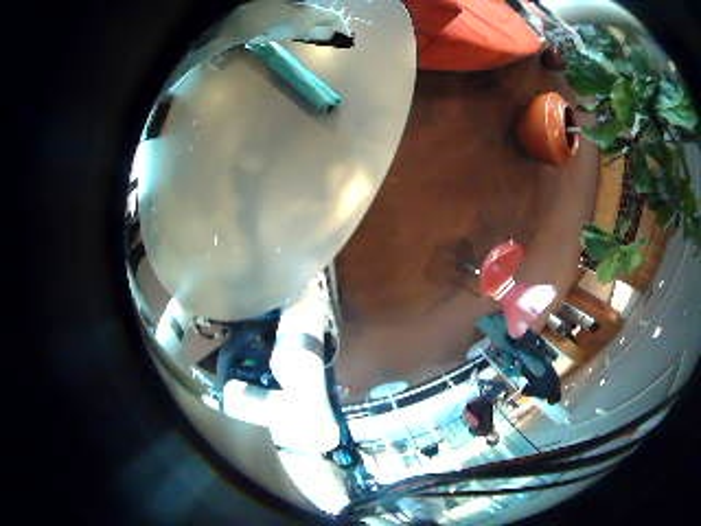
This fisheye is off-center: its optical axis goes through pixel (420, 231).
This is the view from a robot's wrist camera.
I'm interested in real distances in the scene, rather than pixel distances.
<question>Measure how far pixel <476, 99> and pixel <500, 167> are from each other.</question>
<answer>approximately 0.61m</answer>
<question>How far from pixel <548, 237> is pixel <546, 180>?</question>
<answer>approximately 0.97m</answer>
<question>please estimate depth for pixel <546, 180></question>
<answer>approximately 1.69m</answer>
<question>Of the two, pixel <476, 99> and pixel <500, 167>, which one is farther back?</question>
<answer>pixel <500, 167></answer>
